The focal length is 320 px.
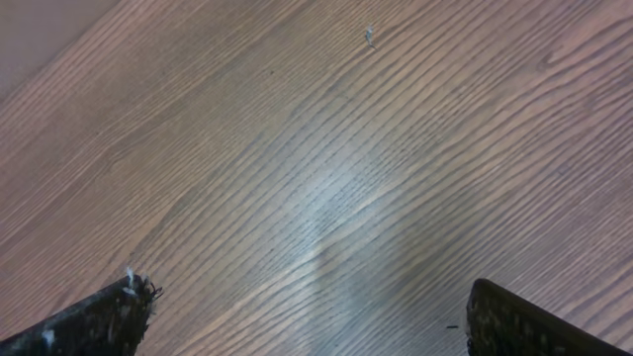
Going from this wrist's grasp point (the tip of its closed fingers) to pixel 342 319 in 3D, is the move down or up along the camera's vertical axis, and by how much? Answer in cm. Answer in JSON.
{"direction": "down", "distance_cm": 9.1}

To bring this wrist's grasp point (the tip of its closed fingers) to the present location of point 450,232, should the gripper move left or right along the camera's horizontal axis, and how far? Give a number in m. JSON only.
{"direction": "right", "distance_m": 0.119}

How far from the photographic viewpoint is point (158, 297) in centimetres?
31.5

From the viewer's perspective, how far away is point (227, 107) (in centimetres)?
33.8

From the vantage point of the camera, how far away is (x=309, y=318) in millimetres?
287

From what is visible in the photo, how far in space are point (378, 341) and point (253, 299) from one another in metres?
0.117

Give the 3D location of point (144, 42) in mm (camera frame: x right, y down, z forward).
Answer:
(-197, -158, 372)

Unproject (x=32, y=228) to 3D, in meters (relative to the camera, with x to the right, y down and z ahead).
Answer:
(-0.315, 0.058, 0.356)

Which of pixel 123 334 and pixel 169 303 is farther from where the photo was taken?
pixel 169 303

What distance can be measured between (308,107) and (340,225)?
0.399ft

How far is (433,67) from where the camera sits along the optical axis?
306 millimetres

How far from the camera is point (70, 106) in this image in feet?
1.232

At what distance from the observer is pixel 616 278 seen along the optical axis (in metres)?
0.252

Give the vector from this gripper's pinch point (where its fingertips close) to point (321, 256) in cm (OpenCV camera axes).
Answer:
(0.8, 3.8, 20.0)

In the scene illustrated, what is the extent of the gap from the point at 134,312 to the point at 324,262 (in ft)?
0.731

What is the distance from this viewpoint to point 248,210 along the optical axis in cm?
31.4

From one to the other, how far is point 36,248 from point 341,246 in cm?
33.7

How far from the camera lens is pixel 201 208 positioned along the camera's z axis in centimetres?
32.4

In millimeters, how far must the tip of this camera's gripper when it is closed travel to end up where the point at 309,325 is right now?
215

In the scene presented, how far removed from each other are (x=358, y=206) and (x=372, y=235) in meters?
0.029

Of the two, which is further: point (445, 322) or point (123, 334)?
point (445, 322)

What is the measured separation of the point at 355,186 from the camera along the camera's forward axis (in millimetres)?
300

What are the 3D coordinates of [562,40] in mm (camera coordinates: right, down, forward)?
(227, -125, 290)

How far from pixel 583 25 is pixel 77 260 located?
54.8cm

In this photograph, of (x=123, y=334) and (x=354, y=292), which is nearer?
(x=123, y=334)
